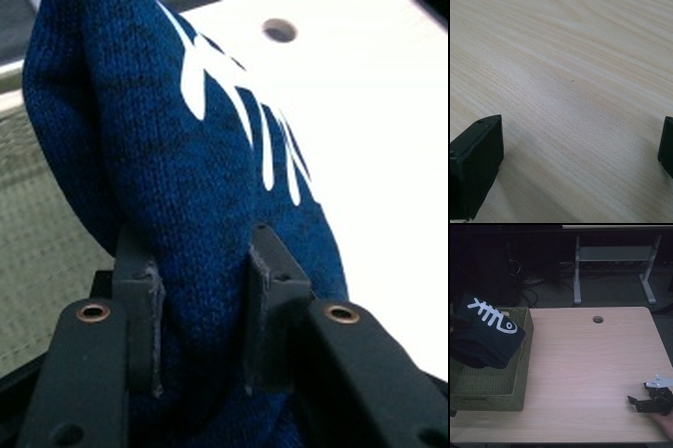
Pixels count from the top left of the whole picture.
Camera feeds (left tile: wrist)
Checking: how far is the surface at <217, 171> from my camera right now (cm)? Number only.
9.0
Could you work out the distance between the surface at <53, 181> and the blue knit at <200, 176> (cm)? Number only.
36.4
How far into the scene is the blue knit at <200, 176>, counting from the camera (cm)? Number only.
8.6
